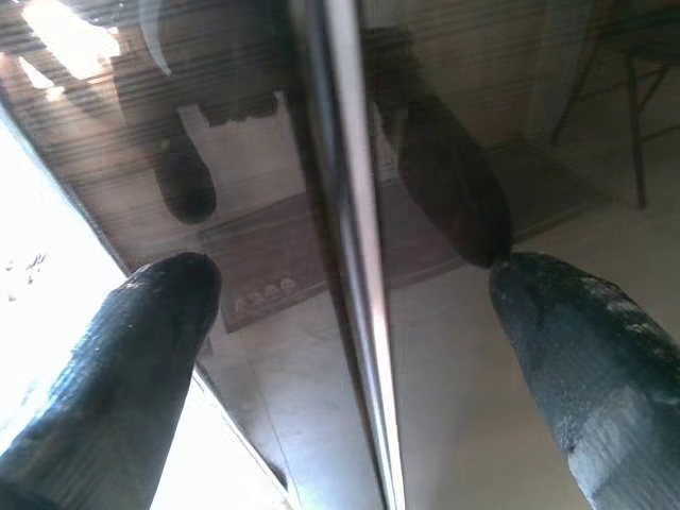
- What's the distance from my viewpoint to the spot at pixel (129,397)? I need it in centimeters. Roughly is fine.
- 6 cm
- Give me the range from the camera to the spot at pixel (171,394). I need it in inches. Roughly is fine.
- 3 in
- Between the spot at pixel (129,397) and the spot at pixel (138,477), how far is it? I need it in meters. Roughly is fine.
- 0.01 m
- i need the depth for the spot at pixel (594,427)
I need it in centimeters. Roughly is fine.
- 7 cm
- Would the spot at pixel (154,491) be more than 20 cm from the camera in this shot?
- No
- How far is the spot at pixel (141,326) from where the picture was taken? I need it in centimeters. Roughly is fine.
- 7 cm
